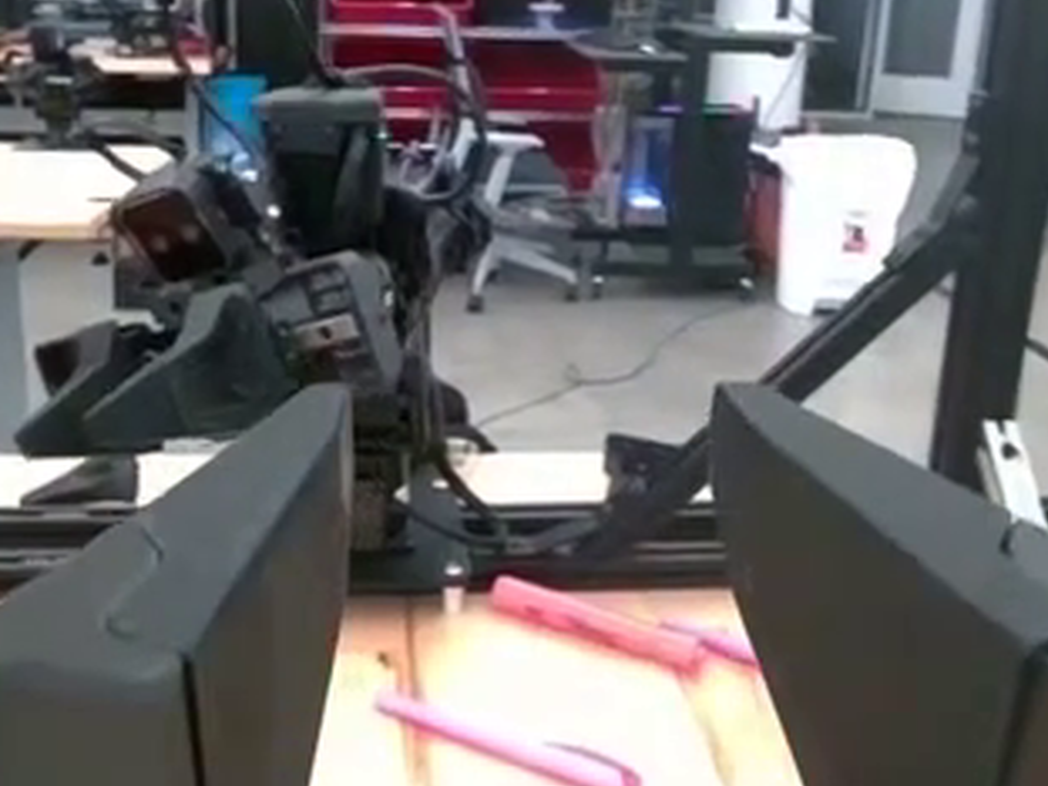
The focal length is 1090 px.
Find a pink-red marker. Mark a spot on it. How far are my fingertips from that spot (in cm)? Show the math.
Where the fingertips would meet: pixel (543, 441), depth ≈ 11.0 cm
Pink-red marker: pixel (525, 599), depth ≈ 60.9 cm
Ahead = object depth − fingertip depth = 60.9 − 11.0 = 49.9 cm
Right of the fingertips ≈ 3.6 cm
Down from the fingertips ≈ 17.6 cm
Straight-line distance = √(ahead² + right² + down²) = √(49.9² + 3.6² + 17.6²) = 53.0 cm
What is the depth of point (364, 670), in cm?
56.5
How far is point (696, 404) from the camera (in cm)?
306.8
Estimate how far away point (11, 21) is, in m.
4.174
